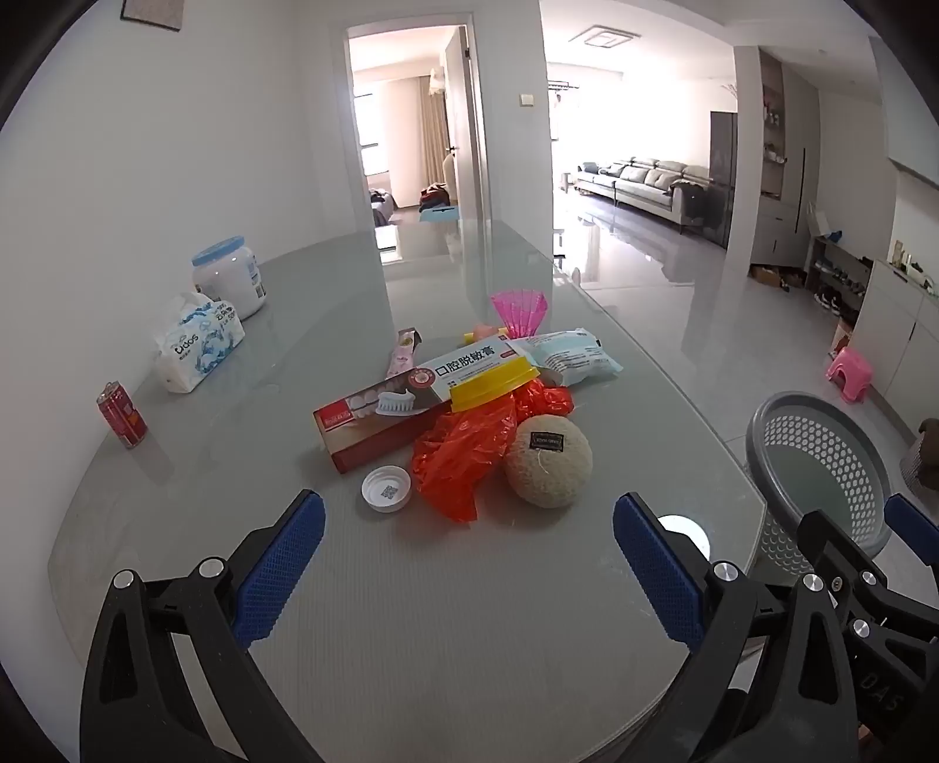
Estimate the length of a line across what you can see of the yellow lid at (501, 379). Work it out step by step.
Real span ≈ 6.9 cm
Edges: (452, 403), (530, 366)
Span in pixels = √((530 - 452)² + (403 - 366)²) = 86 px
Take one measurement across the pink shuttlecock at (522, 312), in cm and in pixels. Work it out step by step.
Real span ≈ 5.4 cm
Edges: (499, 316), (547, 309)
Span in pixels = √((547 - 499)² + (316 - 309)²) = 49 px
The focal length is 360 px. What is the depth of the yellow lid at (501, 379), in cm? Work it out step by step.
Distance from the camera = focal length × real span / span in pixels = 360 × 6.9 / 86 = 28.9 cm
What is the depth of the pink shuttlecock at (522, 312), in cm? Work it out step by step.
Distance from the camera = focal length × real span / span in pixels = 360 × 5.4 / 49 = 39.7 cm
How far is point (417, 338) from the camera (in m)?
0.43
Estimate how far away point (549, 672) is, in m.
0.17
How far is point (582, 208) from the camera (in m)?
4.72
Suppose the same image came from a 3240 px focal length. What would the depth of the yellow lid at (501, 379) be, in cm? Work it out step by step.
Distance from the camera = focal length × real span / span in pixels = 3240 × 6.9 / 86 = 260.0 cm
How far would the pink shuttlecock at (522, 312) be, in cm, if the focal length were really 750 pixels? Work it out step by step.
Distance from the camera = focal length × real span / span in pixels = 750 × 5.4 / 49 = 82.7 cm
